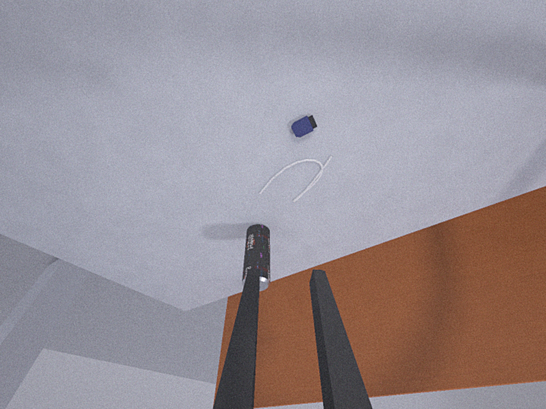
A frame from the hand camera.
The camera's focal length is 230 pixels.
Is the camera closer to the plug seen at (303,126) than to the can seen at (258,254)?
yes
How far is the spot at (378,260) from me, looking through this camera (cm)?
Roughly 76.1 centimeters.
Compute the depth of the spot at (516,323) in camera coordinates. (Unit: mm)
Approximately 502 millimeters.
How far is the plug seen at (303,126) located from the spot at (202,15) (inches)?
Approximately 7.0 inches.
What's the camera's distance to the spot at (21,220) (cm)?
The depth is 49.5 centimeters.
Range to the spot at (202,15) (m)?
It's roughly 0.263 meters from the lens.
